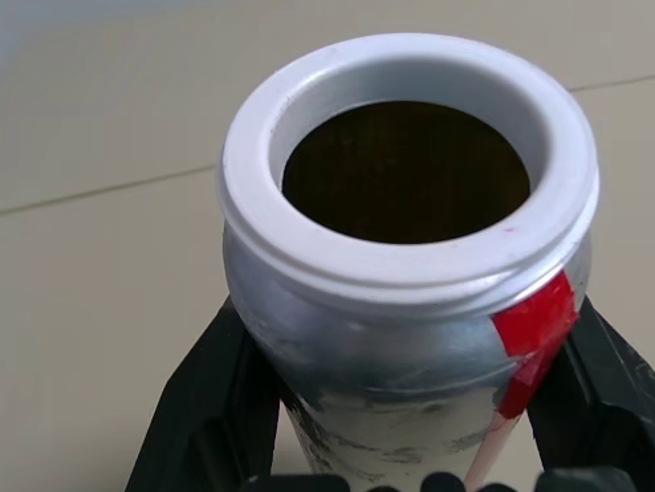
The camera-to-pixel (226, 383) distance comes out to 8.3 cm.
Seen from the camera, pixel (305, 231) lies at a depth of 6.5 cm.
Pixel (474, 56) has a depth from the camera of 8.2 cm.
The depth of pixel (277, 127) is 7.9 cm.
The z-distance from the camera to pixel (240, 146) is 7.6 cm.
